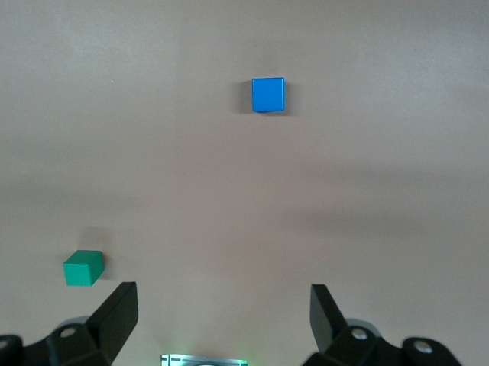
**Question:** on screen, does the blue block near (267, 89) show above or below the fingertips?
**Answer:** Above.

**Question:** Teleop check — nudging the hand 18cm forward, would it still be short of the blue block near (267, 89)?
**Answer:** Yes.

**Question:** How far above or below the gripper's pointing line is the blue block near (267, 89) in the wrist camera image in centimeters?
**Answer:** 17.0cm up.

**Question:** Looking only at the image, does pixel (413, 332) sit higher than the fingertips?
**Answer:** No.

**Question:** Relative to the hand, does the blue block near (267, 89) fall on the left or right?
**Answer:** Right.

